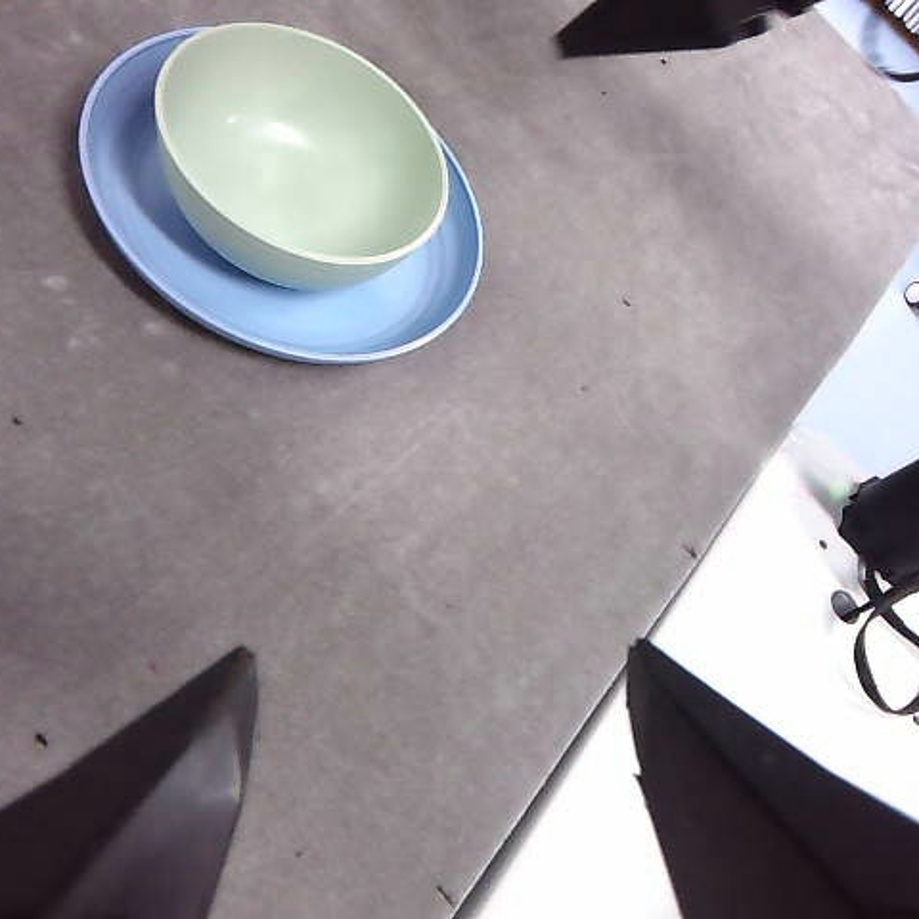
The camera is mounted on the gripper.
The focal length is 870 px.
- Lining up with the bowl at column 305, row 167 — what's the left/right and up/down move for the gripper?
- Left by 7.5 centimeters; up by 5.5 centimeters
- Tell me how far into the scene the blue plate at column 381, row 316 sits, measured from the camera.
- About 44.2 centimeters
- Is the blue plate at column 381, row 316 further left than the gripper is? Yes or no?
- Yes
- In the direction the gripper is pointing, how far off is the bowl at column 305, row 167?
- About 38.1 centimeters
